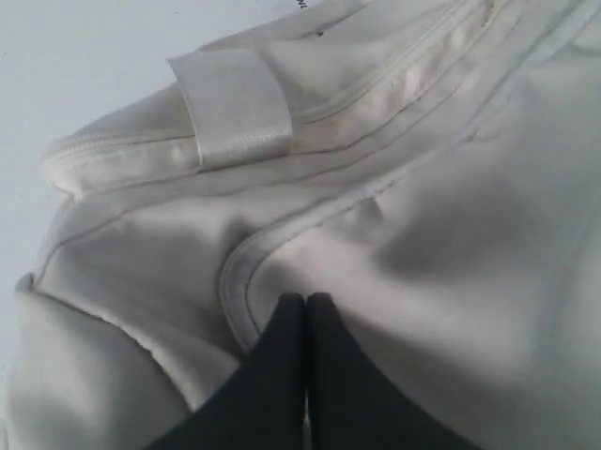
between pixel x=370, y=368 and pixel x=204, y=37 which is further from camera Pixel x=204, y=37
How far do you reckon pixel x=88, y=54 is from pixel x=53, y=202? 0.116 meters
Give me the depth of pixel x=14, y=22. 0.351 meters
